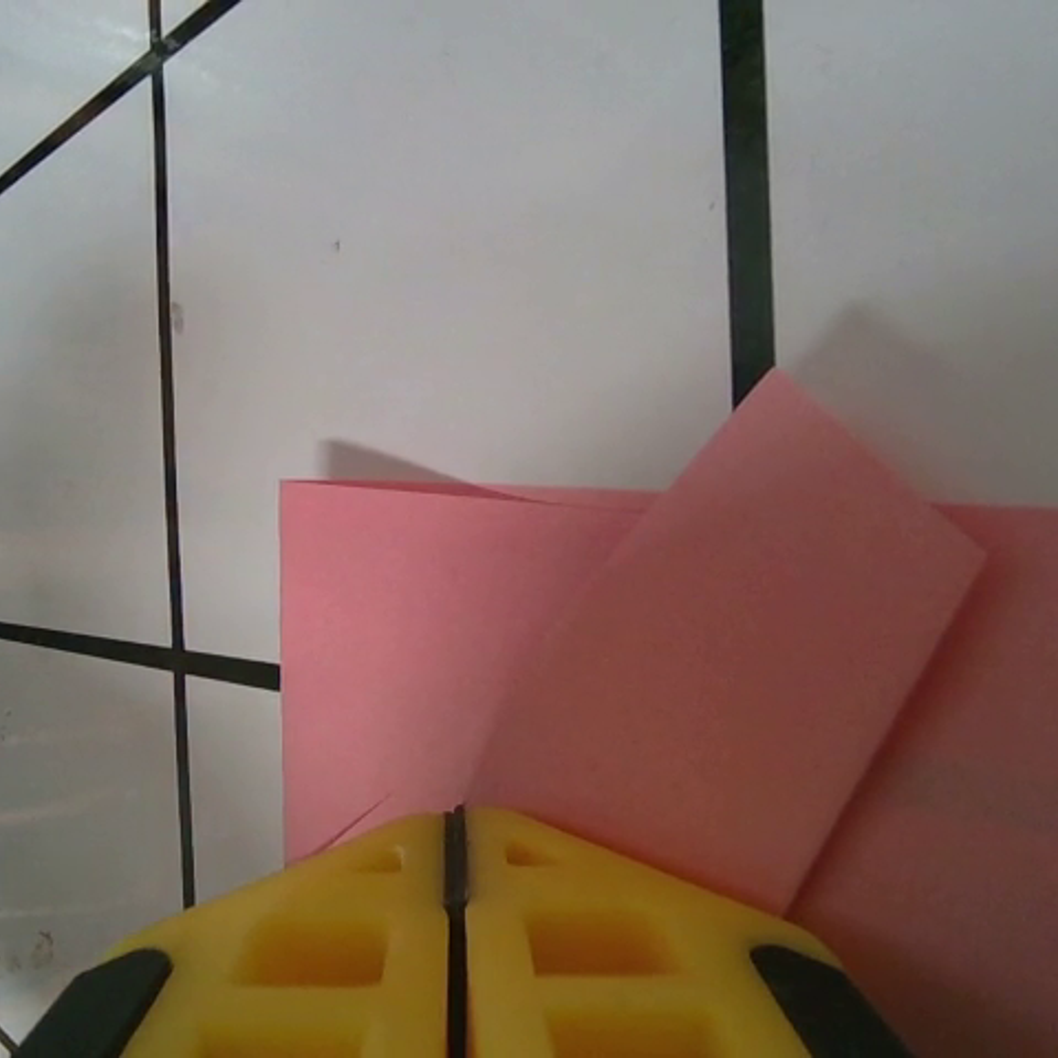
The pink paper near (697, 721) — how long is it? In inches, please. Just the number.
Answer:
1.6
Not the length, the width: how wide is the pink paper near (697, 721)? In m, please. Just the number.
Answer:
0.026
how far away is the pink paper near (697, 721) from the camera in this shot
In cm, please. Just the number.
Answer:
7.3
